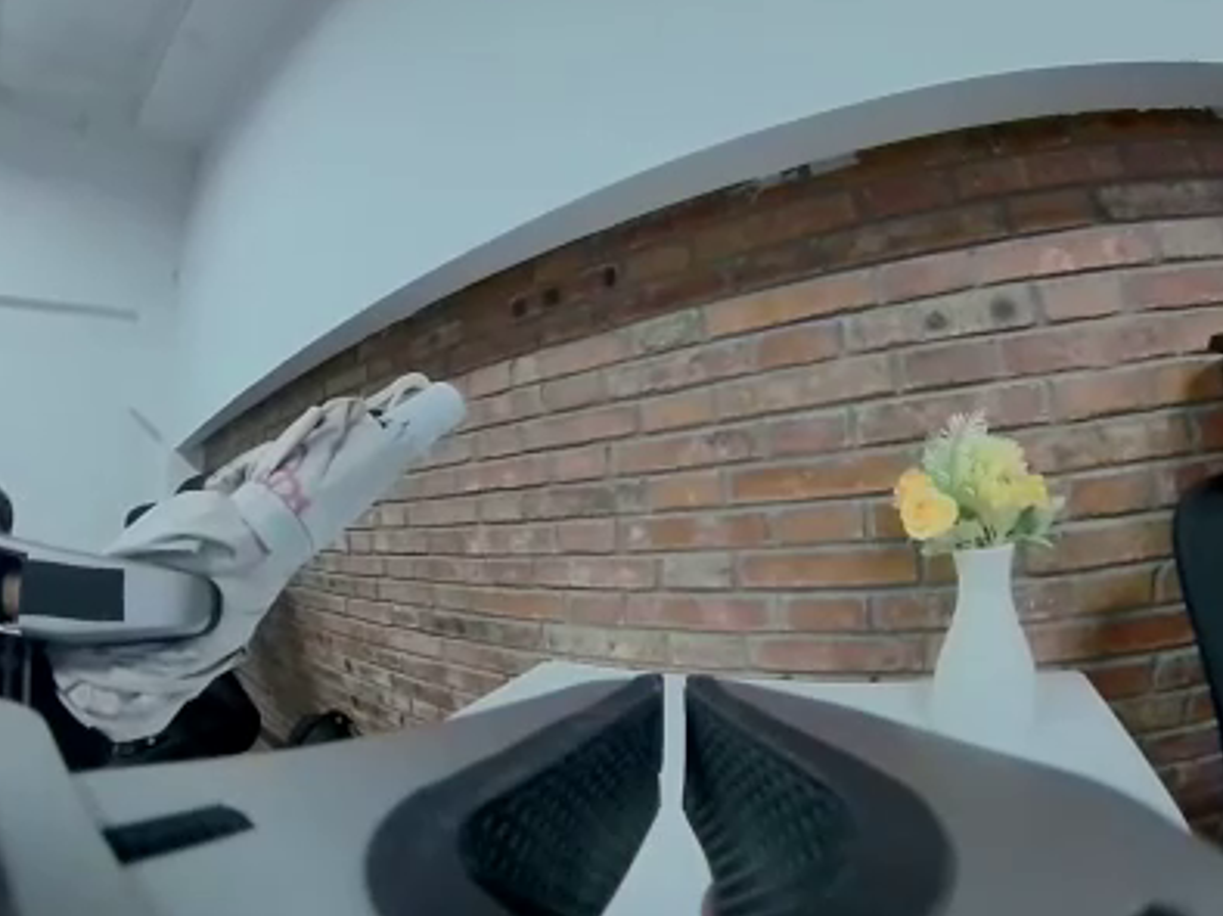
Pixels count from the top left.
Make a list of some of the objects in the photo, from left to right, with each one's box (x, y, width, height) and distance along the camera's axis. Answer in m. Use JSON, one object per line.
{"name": "yellow flower bouquet", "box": [894, 413, 168, 140], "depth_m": 0.367}
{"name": "white vase", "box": [928, 546, 109, 202], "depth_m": 0.367}

